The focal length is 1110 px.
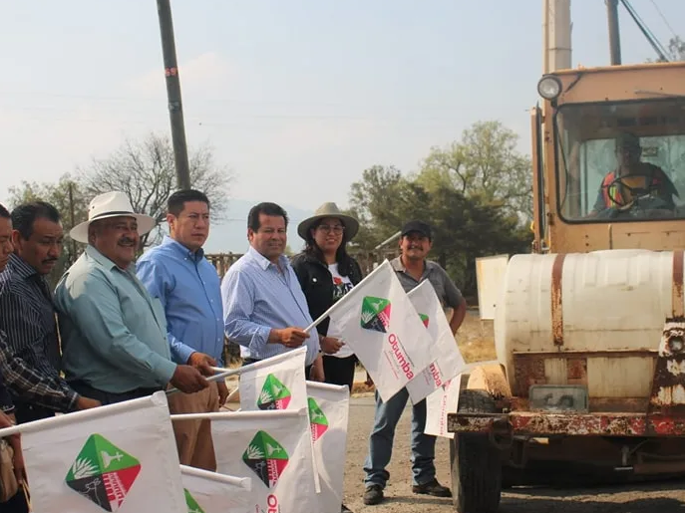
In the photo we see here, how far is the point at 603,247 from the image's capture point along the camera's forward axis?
826 cm

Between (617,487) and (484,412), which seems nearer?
(484,412)

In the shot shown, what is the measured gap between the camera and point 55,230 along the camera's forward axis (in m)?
5.33

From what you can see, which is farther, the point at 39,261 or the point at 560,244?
the point at 560,244

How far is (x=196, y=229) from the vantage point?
6.16m

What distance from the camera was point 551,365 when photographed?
672cm

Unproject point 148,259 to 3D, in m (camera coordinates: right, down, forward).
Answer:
(-1.05, 0.02, 6.03)

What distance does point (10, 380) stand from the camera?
4622 millimetres

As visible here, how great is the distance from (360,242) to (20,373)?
178 ft

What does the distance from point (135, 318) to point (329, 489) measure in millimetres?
1805

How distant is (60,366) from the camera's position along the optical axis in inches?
209

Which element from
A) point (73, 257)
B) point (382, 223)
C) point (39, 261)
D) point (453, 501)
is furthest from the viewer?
point (382, 223)

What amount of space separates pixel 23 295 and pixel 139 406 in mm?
1395

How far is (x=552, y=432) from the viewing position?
6.38 metres

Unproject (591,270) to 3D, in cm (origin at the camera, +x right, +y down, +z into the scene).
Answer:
(152, 9, 673)

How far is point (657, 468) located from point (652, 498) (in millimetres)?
949

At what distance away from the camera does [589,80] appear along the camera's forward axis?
8.48m

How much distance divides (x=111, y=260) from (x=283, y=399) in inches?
46.5

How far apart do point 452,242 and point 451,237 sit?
10.4 inches

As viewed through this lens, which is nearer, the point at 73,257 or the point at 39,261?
the point at 39,261

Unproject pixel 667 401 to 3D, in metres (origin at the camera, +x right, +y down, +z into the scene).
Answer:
(1.88, 0.84, 6.34)

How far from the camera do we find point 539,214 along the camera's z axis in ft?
27.8

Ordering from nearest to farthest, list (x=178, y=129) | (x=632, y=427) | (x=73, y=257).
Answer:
(x=632, y=427)
(x=178, y=129)
(x=73, y=257)
